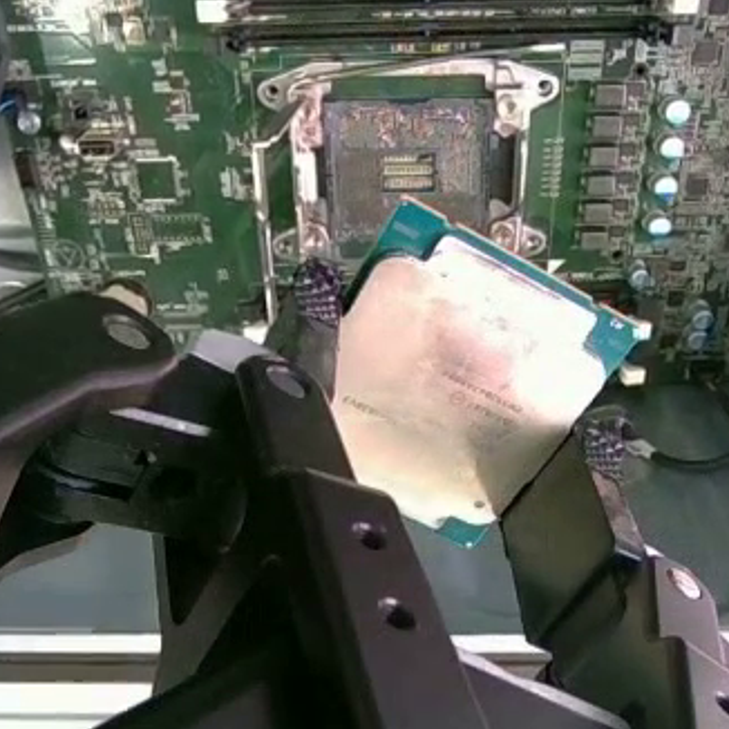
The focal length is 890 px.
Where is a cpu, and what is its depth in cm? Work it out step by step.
Position in the image: (468, 379)
Edge pixels: (341, 319), (561, 439)
Apparent span = sqrt((561 - 341)**2 + (439 - 319)**2) = 251 px
Physical span ~ 4.1 cm
Depth = focal length * physical span / apparent span = 890 * 4.1 / 251 = 14.5 cm
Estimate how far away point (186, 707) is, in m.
0.070
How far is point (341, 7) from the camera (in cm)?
28.7
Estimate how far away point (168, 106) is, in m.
0.309
